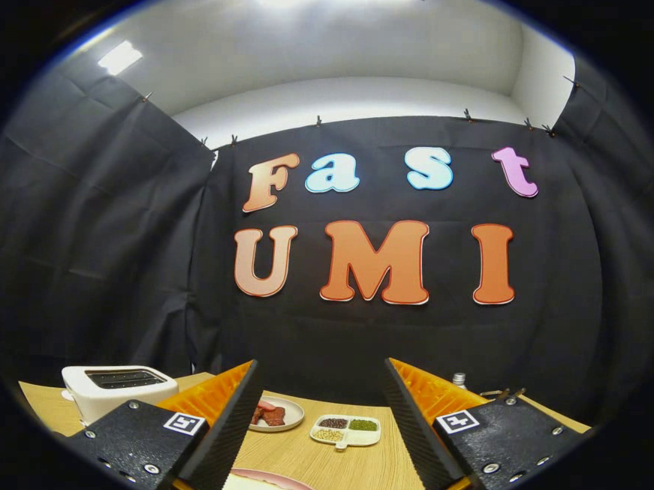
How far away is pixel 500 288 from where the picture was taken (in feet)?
2.25

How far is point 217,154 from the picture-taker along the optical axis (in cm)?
154.1

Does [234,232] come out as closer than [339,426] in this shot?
No

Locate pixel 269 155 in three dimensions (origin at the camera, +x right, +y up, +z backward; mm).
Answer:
(-328, 601, -1324)

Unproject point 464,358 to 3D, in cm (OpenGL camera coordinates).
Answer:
(45.6, -41.7, -63.5)

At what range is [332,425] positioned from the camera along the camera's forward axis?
42.6 centimetres

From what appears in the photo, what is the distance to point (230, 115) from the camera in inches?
67.96

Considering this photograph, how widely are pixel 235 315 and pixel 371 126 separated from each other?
127.7 cm

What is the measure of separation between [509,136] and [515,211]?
553 millimetres

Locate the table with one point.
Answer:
[355,470]

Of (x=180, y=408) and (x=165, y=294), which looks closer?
(x=180, y=408)

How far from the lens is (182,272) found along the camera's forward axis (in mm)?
1106

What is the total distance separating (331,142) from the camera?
120.1 centimetres

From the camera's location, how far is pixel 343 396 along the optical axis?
2.321 ft

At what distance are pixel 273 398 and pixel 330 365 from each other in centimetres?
27.1

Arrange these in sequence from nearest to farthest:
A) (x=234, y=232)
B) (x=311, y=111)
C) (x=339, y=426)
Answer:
(x=339, y=426) → (x=234, y=232) → (x=311, y=111)

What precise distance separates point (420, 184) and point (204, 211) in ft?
3.81

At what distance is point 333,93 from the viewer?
4.791 ft
